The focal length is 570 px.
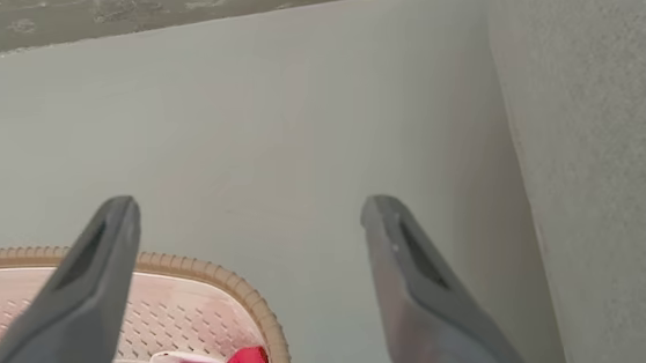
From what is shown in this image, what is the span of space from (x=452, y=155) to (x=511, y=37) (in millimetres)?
158

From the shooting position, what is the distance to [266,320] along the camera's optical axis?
270 mm

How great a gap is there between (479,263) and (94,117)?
381mm

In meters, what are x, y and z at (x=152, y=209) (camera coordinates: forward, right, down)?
(0.474, -0.146, 0.025)

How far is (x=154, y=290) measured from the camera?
0.318 meters

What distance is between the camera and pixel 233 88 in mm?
542

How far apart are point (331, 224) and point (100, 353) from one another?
365mm

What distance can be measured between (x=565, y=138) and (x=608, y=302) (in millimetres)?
70

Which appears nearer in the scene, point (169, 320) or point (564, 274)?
point (564, 274)

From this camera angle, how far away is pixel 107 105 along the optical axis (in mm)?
552

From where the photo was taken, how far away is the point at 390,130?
492 millimetres

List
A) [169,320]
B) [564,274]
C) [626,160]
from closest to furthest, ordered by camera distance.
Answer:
1. [626,160]
2. [564,274]
3. [169,320]

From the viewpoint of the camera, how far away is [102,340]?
8.2 centimetres

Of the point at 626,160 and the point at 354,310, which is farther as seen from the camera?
the point at 354,310

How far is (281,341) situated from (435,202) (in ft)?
0.706

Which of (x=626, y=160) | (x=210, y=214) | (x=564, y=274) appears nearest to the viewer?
(x=626, y=160)

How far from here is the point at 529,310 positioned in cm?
39.1

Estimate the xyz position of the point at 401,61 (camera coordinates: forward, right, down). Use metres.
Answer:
(0.533, 0.071, -0.110)

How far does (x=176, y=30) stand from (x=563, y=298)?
479mm

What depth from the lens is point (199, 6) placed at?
23.24 inches

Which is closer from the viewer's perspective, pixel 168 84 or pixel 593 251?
pixel 593 251

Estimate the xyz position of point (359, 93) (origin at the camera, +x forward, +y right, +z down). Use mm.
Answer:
(519, 33, -80)

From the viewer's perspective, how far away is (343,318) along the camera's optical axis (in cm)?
39.9
